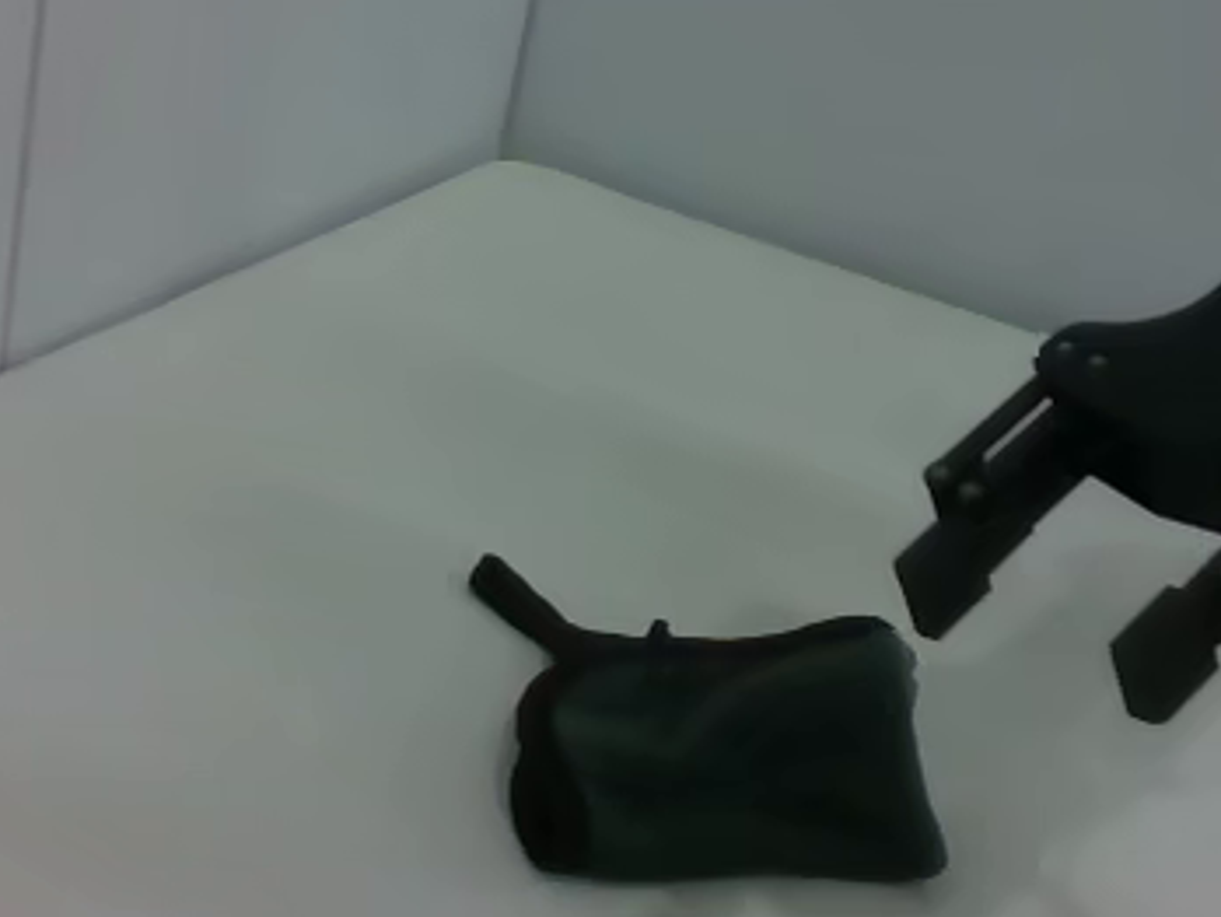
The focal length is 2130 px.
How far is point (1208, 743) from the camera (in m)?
0.640
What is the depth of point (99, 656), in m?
0.548
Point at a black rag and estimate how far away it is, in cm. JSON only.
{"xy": [729, 754], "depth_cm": 53.8}
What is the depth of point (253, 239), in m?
0.802
